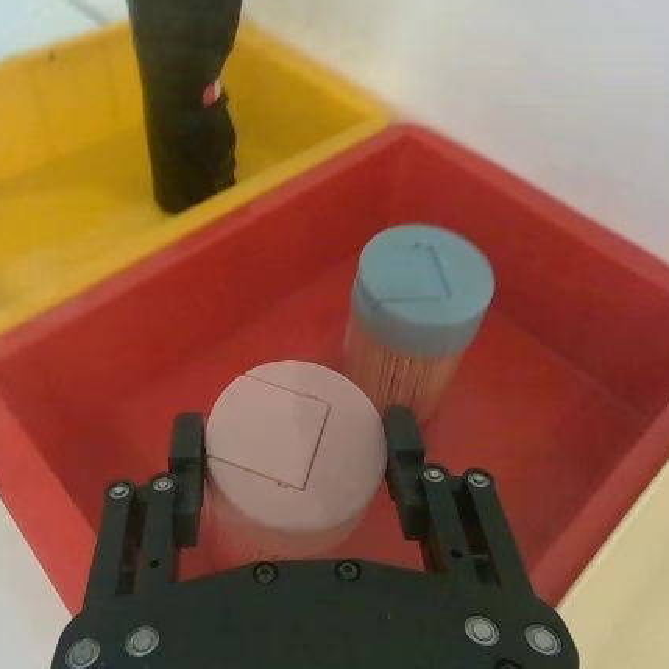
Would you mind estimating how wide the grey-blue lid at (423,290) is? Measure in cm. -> Just about 4.6 cm.
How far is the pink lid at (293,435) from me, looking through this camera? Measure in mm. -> Estimated at 175 mm.
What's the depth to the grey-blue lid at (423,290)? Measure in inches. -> 8.6 in from the camera.
